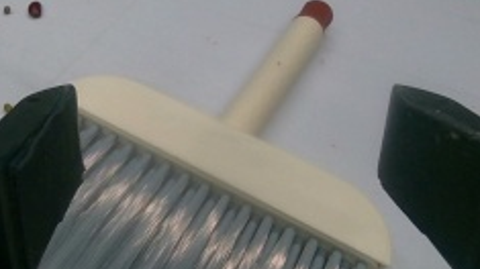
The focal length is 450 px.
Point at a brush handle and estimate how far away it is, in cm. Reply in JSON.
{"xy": [248, 113], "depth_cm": 23.5}
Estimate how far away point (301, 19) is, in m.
0.293
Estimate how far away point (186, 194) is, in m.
0.186
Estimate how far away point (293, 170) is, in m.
0.191
